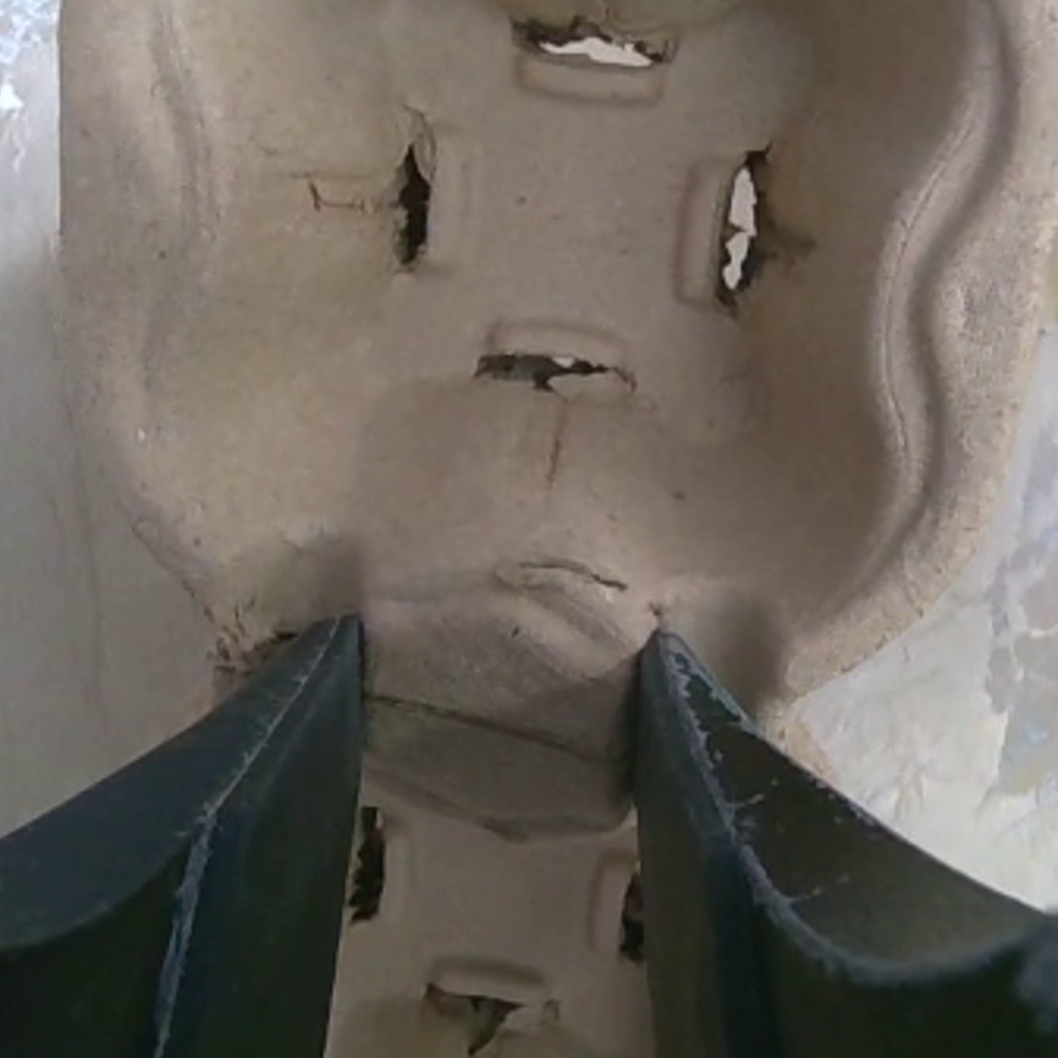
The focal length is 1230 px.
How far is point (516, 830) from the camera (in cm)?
15.5
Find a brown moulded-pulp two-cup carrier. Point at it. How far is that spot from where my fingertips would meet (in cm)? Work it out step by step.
Where the fingertips would meet: pixel (495, 655), depth ≈ 14.8 cm
Brown moulded-pulp two-cup carrier: pixel (566, 67), depth ≈ 14.5 cm
Forward = object depth − fingertip depth = 14.5 − 14.8 = -0.3 cm
Right of the fingertips ≈ 0.9 cm
Down from the fingertips ≈ -7.0 cm
Total distance = √(forward² + right² + down²) = √((-0.3)² + 0.9² + (-7.0)²) = 7.1 cm
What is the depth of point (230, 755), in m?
0.100
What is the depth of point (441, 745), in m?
0.147
